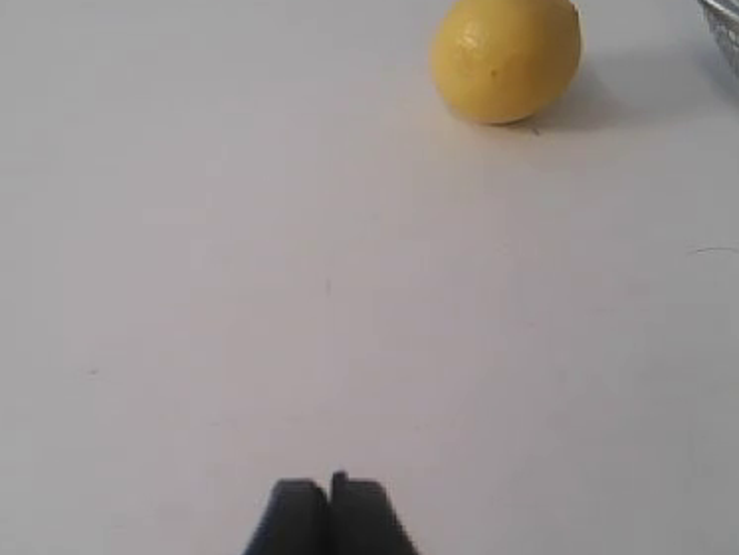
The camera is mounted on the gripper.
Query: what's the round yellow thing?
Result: It looks like a lemon.
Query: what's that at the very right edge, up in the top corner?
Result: It's the edge of something shiny and silvery, mostly cut off by the frame.
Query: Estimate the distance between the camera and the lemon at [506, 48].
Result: 37.8 cm
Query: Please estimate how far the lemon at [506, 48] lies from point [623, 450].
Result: 16.8 cm
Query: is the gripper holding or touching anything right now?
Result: No, the dark fingertips look closed with nothing held between them.
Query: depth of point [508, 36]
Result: 37.7 cm
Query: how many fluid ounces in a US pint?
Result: There are 16 US fluid ounces in a US pint.
